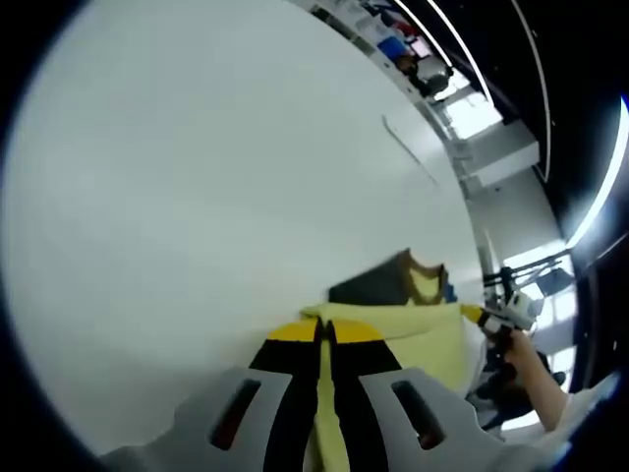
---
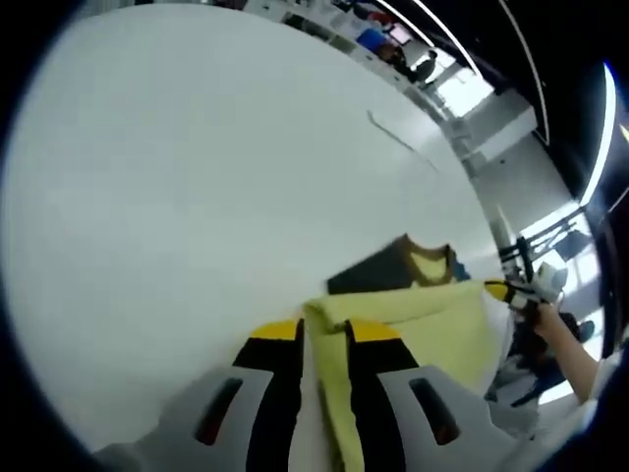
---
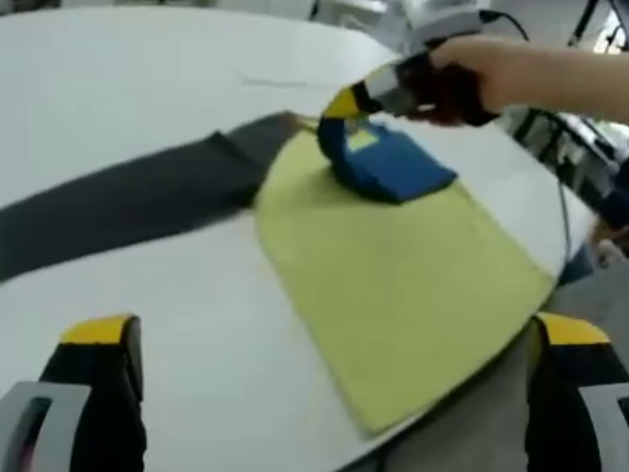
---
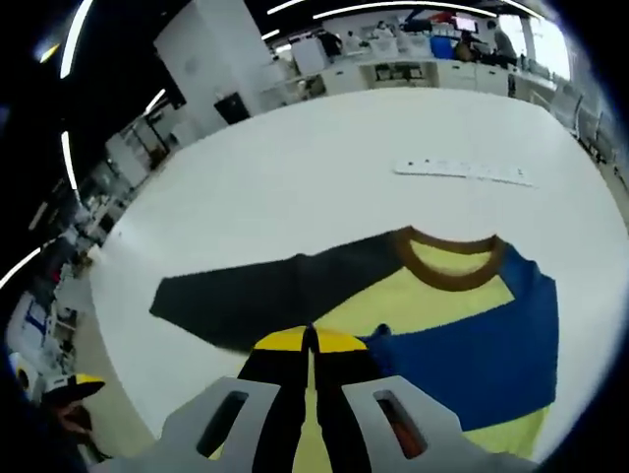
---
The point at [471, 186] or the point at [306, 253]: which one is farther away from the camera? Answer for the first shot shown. the point at [471, 186]
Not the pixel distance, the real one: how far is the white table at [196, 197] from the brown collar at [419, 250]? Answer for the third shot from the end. 0.245 metres
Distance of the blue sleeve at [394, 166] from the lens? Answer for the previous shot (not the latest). 0.482 metres
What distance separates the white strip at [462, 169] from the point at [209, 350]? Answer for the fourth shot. 0.477 metres
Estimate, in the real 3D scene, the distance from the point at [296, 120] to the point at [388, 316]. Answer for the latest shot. 0.697 metres
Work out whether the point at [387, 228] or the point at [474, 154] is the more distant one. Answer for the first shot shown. the point at [474, 154]
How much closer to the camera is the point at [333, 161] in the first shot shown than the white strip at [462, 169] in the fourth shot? 0.077 metres
